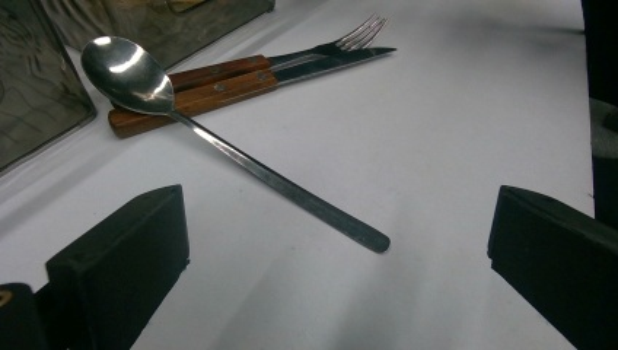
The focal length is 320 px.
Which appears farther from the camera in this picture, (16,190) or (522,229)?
(16,190)

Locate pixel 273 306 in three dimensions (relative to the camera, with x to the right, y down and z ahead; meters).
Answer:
(-0.014, 0.052, 0.124)

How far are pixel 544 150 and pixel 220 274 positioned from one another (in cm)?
20.5

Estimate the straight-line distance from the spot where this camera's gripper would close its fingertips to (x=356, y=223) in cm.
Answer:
4.2

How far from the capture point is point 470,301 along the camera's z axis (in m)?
0.133

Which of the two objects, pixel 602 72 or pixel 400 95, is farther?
pixel 602 72

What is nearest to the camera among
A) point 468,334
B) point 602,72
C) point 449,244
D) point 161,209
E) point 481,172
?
point 161,209

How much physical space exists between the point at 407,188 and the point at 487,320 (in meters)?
0.069

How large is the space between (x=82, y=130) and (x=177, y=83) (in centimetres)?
5.6

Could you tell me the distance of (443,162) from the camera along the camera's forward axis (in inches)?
7.23

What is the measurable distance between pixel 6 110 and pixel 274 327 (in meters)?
0.148

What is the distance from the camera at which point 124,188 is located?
0.150 meters

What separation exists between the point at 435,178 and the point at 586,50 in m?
0.254

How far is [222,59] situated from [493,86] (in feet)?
0.667

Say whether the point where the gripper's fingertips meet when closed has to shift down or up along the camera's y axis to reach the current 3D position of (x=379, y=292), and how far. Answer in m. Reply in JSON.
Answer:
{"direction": "down", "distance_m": 0.042}

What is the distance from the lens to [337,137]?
0.187 meters

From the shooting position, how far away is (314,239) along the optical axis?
0.144 m

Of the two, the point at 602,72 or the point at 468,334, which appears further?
the point at 602,72

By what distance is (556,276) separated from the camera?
0.223ft

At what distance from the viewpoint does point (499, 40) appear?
290 millimetres

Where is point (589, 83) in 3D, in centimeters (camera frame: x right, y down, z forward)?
(24.0, -7.8, 26.9)

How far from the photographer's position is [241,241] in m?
0.140

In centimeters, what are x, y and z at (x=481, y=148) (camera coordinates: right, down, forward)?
(10.7, -1.7, 19.5)

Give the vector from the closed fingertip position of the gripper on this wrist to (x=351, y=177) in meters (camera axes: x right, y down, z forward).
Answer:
(0.013, -0.006, 0.056)

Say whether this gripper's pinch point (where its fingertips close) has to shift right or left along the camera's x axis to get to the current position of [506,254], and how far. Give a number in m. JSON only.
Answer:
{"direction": "right", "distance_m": 0.041}

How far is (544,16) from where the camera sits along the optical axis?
0.333 m

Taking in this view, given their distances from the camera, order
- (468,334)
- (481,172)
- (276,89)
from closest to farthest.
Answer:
1. (468,334)
2. (481,172)
3. (276,89)
